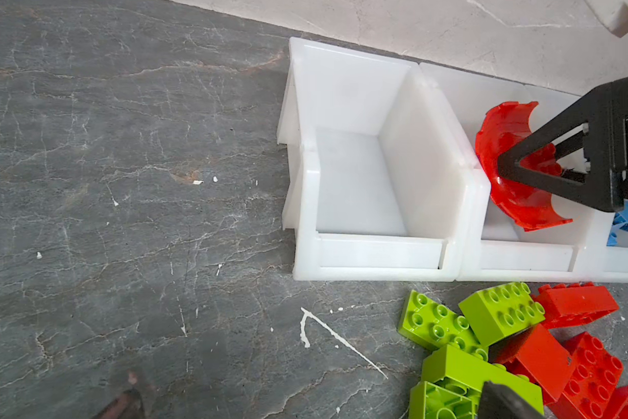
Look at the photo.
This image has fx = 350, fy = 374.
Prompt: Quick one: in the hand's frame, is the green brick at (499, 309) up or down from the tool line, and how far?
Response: down 7.7 centimeters

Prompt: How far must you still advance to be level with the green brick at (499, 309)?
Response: 12.9 centimeters

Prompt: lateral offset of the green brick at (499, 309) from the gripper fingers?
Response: right 13.1 centimeters

